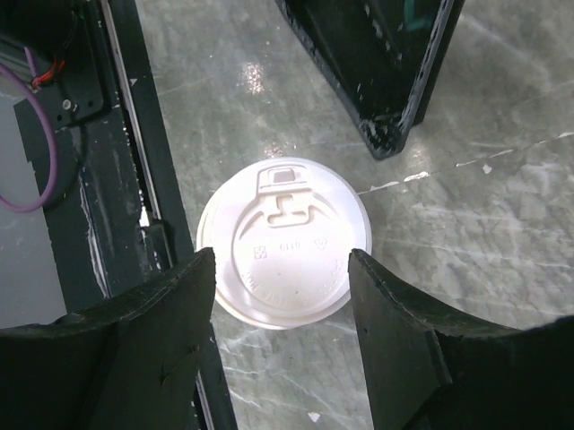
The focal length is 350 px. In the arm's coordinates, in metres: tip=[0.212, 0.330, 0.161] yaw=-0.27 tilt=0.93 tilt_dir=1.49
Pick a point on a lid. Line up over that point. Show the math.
Lid: at (282, 243)
Going straight down, the gripper lands at: (297, 251)
Error right in the image ≈ -0.007 m
Error up in the image ≈ 0.004 m
Image right, in the arm's axes = (cos(yaw), sin(yaw)) = (cos(-0.27), sin(-0.27)) = (0.964, -0.267)
Image up, in the arm's axes = (-sin(yaw), cos(yaw)) = (0.267, 0.964)
Move = error right × image right + error up × image up = -0.007 × (0.964, -0.267) + 0.004 × (0.267, 0.964) = (-0.006, 0.006) m
Goal = tip + move = (0.212, 0.330) + (-0.006, 0.006) = (0.206, 0.336) m
Length of the move = √((-0.006)² + 0.006²) = 0.008 m
Lined up to begin with (within 0.02 m)? 0.008 < 0.02, so yes
